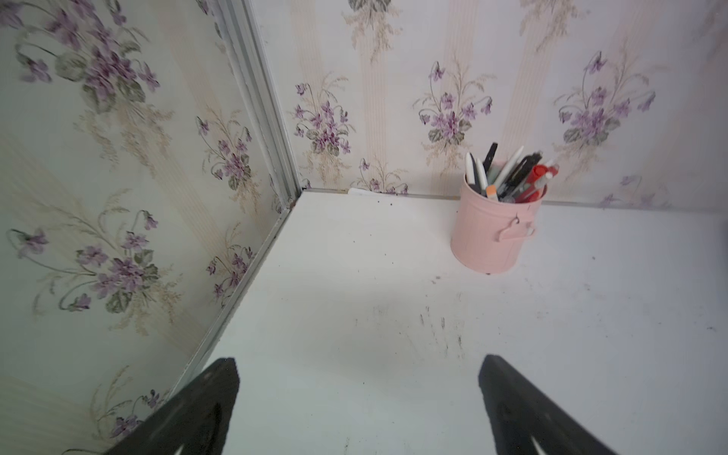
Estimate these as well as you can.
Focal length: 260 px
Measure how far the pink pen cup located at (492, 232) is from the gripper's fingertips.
Estimated at 267 mm.
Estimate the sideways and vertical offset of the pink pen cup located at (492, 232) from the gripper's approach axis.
You'd move 160 mm right and 58 mm down.
